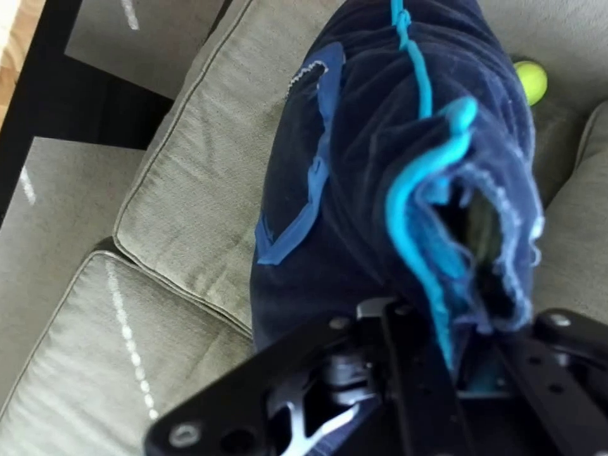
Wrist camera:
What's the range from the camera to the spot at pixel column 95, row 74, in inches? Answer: 24.0 in
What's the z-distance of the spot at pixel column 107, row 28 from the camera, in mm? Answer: 1074 mm
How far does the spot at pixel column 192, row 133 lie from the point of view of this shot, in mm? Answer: 723 mm
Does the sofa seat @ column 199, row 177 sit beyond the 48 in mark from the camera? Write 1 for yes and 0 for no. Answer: 0
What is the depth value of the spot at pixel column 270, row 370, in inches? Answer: 4.0 in
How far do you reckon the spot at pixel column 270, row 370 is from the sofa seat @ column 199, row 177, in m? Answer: 0.655 m
